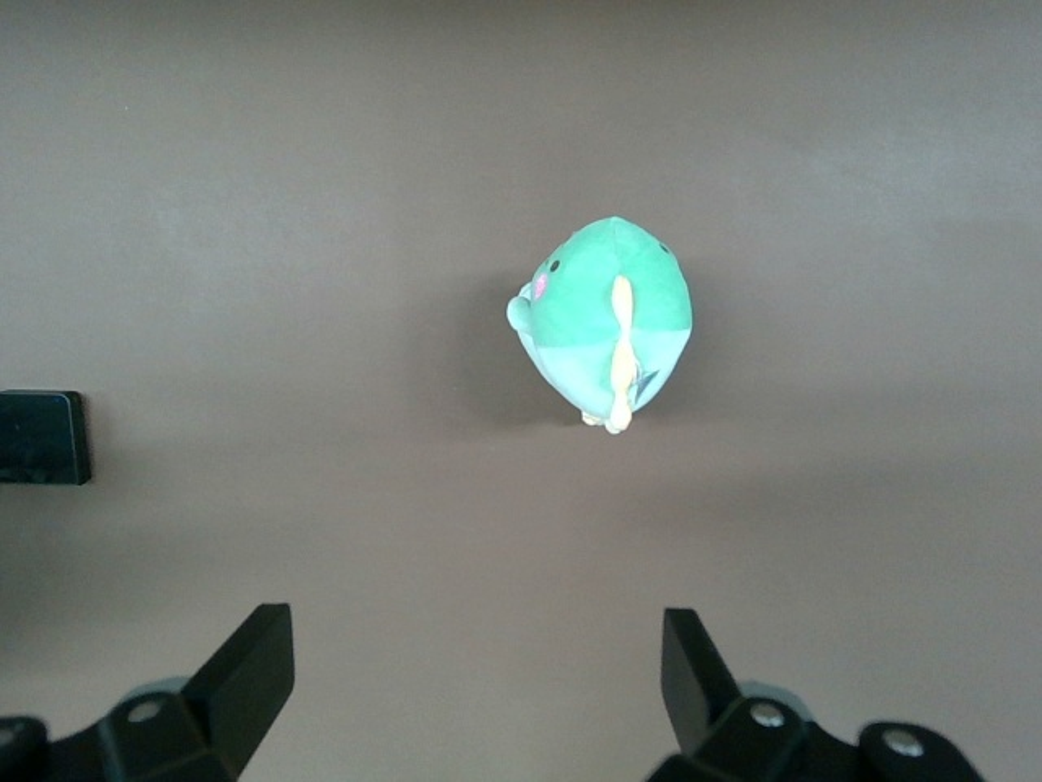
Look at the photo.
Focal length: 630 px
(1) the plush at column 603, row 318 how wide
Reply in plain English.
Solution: Maybe 11.0 centimeters.
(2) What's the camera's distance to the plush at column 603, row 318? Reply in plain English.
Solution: 36.9 centimeters or so.
